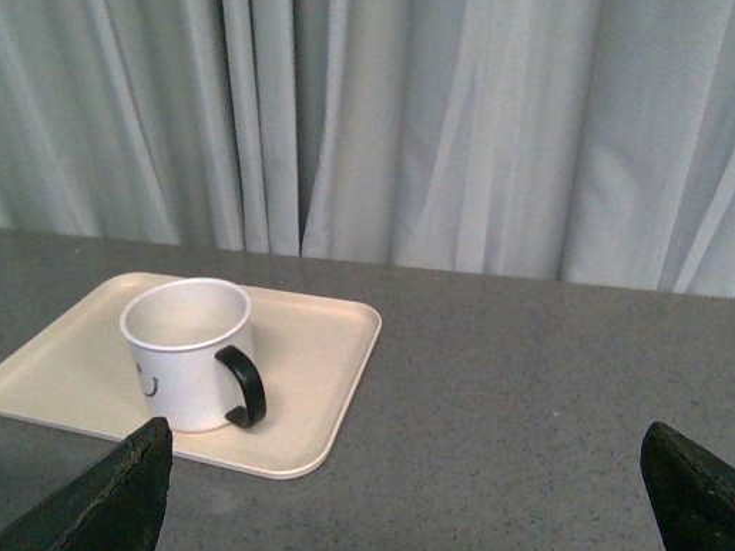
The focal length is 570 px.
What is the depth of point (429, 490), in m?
0.39
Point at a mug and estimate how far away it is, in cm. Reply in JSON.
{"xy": [185, 348], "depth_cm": 39.4}
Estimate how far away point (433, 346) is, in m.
0.54
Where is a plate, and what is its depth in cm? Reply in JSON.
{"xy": [318, 375], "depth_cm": 50.3}
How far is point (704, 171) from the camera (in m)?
0.52
